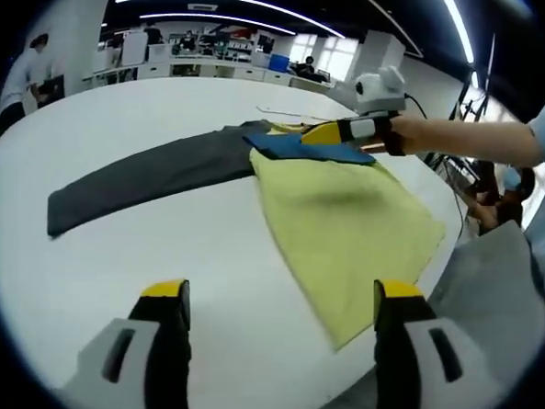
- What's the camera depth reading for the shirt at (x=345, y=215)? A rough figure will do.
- ~26 cm
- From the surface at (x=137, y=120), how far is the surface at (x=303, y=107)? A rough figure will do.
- ~58 cm
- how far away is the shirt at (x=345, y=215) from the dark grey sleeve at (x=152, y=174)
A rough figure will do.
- ~27 cm
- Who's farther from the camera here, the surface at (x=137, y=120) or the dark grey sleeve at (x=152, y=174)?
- the surface at (x=137, y=120)
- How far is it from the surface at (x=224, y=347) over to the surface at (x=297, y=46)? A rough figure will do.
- ~763 cm
